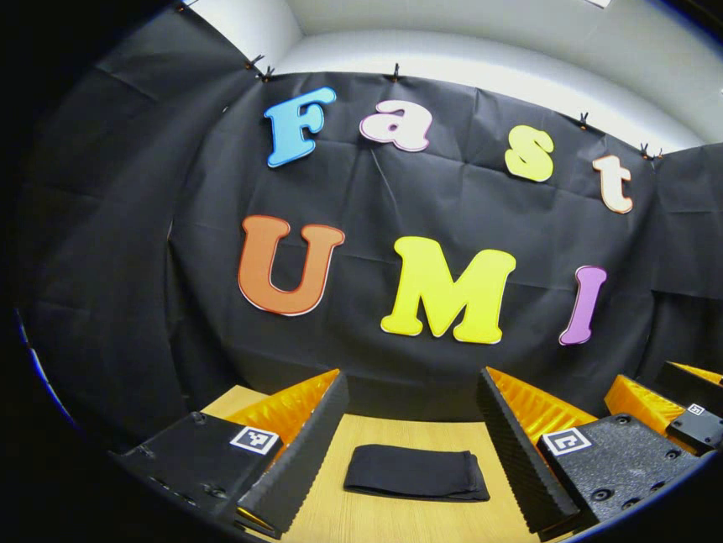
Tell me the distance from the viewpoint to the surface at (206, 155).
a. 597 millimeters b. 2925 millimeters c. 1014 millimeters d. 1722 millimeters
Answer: a
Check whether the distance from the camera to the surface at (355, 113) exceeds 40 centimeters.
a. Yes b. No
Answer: a
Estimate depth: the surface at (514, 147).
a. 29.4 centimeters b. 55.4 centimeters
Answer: b
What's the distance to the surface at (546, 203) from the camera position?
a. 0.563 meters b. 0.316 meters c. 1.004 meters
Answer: a
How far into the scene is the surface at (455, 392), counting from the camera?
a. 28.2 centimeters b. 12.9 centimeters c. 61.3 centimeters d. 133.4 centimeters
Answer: c
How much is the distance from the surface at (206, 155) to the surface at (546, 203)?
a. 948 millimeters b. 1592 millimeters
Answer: a
